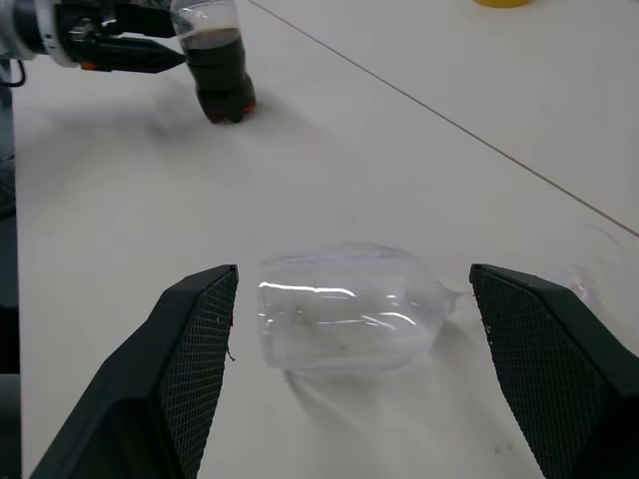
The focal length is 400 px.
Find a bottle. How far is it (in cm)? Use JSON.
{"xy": [207, 25], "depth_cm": 32.7}
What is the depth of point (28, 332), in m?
0.264
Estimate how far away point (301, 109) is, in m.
0.402
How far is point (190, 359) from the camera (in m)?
0.068
